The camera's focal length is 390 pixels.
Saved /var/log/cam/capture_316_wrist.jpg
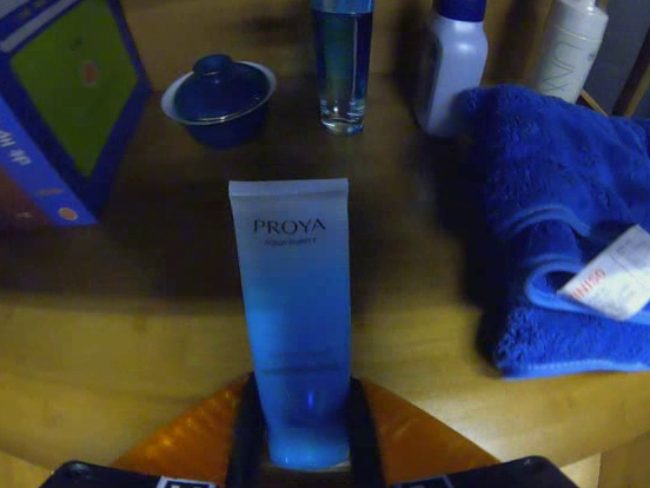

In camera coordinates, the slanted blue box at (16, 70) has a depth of 13.0 cm.
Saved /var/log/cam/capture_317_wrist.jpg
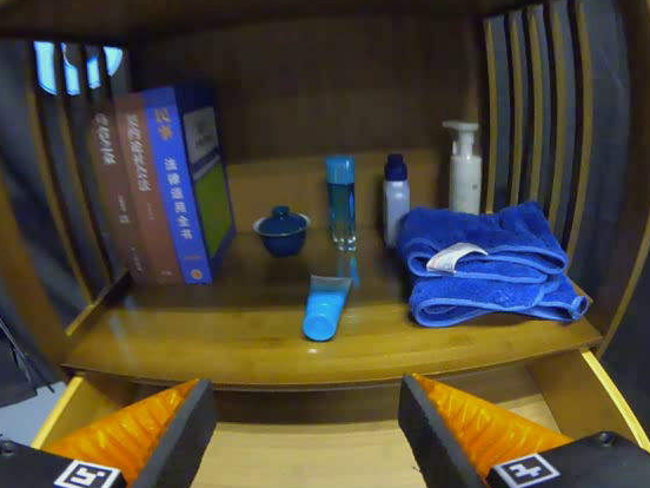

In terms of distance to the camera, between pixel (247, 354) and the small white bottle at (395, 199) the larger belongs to the small white bottle at (395, 199).
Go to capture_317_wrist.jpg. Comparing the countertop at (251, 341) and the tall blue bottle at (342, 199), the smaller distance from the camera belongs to the countertop.
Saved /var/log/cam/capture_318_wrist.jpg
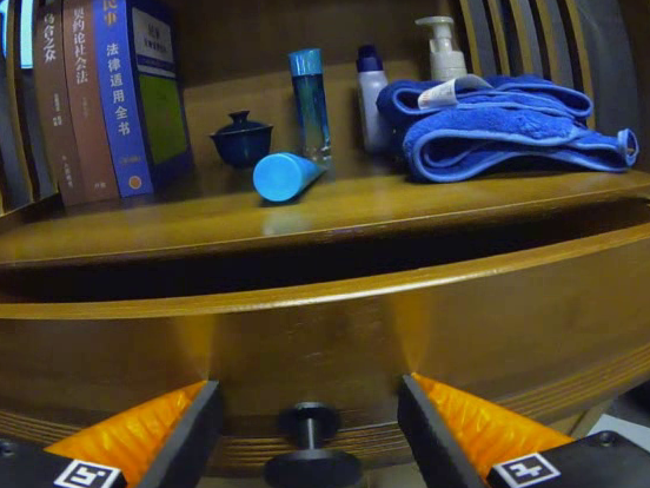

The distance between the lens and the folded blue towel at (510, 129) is 21.9 cm.
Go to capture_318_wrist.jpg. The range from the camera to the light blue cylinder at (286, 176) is 23.3 cm.
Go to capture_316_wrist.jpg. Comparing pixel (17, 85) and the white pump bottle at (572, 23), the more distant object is the white pump bottle at (572, 23).
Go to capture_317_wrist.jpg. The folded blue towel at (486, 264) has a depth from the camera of 34.6 cm.
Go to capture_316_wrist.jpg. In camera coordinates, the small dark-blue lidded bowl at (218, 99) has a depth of 24.3 cm.
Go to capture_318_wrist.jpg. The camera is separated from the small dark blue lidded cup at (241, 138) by 38.5 cm.
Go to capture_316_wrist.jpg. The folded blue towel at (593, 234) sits 15.2 cm from the camera.
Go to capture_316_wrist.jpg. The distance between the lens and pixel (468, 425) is 17.2 cm.
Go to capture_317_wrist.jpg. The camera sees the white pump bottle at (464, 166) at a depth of 48.2 cm.
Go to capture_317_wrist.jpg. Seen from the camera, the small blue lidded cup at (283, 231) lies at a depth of 49.8 cm.
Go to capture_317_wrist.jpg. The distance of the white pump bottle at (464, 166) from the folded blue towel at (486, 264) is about 19.7 cm.
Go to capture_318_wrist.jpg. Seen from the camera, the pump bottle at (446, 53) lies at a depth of 38.8 cm.
